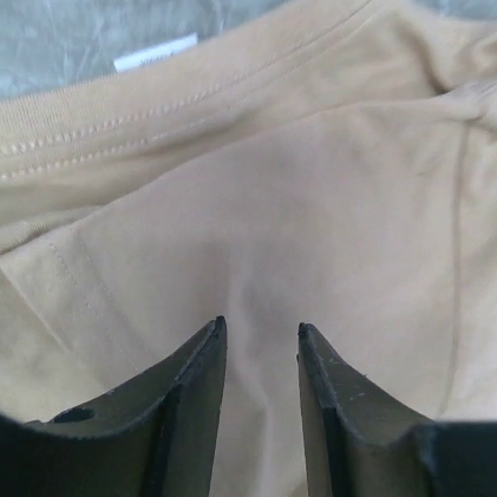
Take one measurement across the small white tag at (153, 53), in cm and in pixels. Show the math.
Actual size ≈ 3.1 cm
Edges: (114, 66), (197, 39)
Size in the image = √((197 − 114)² + (66 − 39)²) = 87 px
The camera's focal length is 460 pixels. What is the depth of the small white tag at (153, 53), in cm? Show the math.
Depth = focal length × actual size ÷ size in the image = 460 × 3.1 ÷ 87 = 16.4 cm
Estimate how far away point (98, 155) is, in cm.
15.8
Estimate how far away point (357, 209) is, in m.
0.191
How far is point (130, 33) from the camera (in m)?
0.155
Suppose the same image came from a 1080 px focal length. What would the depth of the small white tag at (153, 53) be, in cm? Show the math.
Depth = focal length × actual size ÷ size in the image = 1080 × 3.1 ÷ 87 = 38.5 cm
